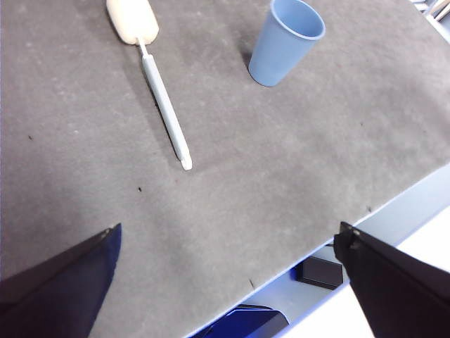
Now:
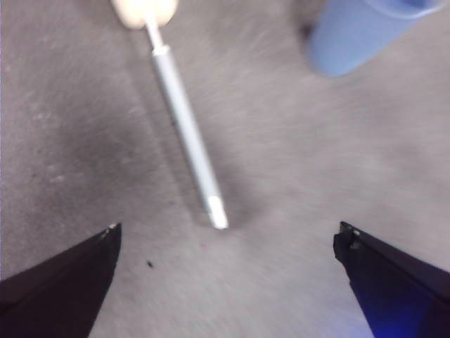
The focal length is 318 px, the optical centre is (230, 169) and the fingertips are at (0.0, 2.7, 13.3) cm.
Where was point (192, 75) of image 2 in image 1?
[168, 77]
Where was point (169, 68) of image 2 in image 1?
[153, 68]
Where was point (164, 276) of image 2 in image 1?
[150, 197]
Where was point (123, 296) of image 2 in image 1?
[121, 207]
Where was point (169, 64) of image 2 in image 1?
[153, 66]
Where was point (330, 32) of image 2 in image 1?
[262, 52]
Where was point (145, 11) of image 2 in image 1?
[138, 32]
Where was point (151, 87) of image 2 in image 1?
[139, 81]
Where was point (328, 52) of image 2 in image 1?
[262, 67]
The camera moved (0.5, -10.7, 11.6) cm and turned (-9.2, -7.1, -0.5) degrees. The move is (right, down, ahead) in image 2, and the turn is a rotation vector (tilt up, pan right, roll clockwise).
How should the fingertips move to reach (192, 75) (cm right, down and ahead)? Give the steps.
Match in image 1: (168, 77)
Lens distortion: small
With the camera's turn undone = (168, 77) rotated by (9.2, 7.1, 0.5) degrees = (207, 20)
Shift in y = 20 − 75 = -55 px
Pixels from centre = 20 − 169 = -149 px
Depth = (focal length × move down − pixels from centre × move ahead) / shift = (318 × (-10.7) − (-149) × 11.6) / (-55) = (-3402.6 − (-1728.4)) / (-55) = -1674.2 / (-55) = 30.4 cm
Right of the camera = (x − centre x) × depth / focal length = (192 − 230) × 30.4 / 318 = -3.6 cm
Down from the camera = (y − centre y) × depth / focal length = (75 − 169) × 30.4 / 318 = -9.0 cm
Offset = (right, down, depth) − fingertips = (-3.6, -9.0, 30.4) − (0.0, 2.7, 13.3) = (-3.6, -11.7, 17.1) cm
Between the fingers? no
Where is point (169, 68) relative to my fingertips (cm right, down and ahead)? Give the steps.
Match in image 1: (153, 68)
Lens distortion: small
With the camera's turn undone = (153, 68) rotated by (9.2, 7.1, 0.5) degrees = (191, 11)
Shift in y = 11 − 68 = -57 px
Pixels from centre = 11 − 169 = -158 px
Depth = (focal length × move down − pixels from centre × move ahead) / shift = (318 × (-10.7) − (-158) × 11.6) / (-57) = (-3402.6 − (-1832.8)) / (-57) = -1569.8 / (-57) = 27.5 cm
Right of the camera = (x − centre x) × depth / focal length = (169 − 230) × 27.5 / 318 = -5.3 cm
Down from the camera = (y − centre y) × depth / focal length = (68 − 169) × 27.5 / 318 = -8.7 cm
Offset = (right, down, depth) − fingertips = (-5.3, -8.7, 27.5) − (0.0, 2.7, 13.3) = (-5.3, -11.4, 14.2) cm
Between the fingers? no
